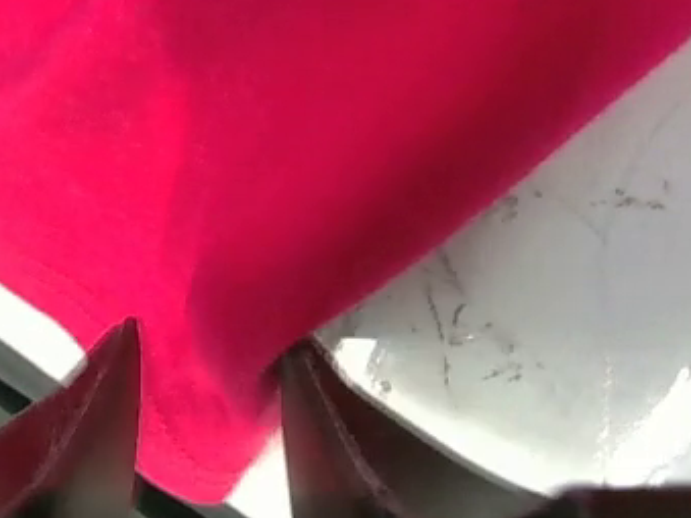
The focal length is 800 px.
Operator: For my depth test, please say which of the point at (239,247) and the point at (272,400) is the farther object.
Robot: the point at (272,400)
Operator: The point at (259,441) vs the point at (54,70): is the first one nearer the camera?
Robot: no
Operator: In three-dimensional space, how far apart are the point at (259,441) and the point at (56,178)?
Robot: 7.0 cm
